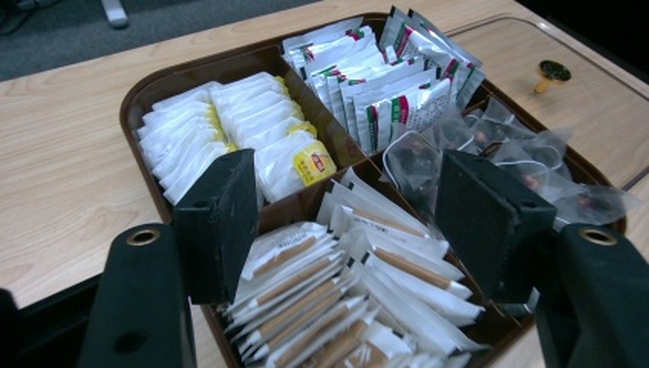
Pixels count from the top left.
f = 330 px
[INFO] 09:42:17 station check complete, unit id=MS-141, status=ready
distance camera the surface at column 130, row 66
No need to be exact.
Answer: 0.32 m
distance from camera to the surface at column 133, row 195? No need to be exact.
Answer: 0.24 m
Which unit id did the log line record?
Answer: The log line recorded the unit id MS-141.
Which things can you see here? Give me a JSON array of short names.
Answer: ["brown divided tray", "tea bags with yellow tags", "silvery packets with red and green markings", "white and brown paper packets", "translucent pouches", "wooden table", "black gripper fingers"]
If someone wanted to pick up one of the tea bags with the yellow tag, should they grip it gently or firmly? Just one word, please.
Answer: Gently
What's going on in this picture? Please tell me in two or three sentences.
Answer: A brown divided tray sits on a light wood-patterned table, with its compartments holding tea bags, slim packets and other small wrapped items. Two dark gripper fingers reach in from the bottom of the view and hover over the tray. A strip of dark floor shows in the upper left corner.
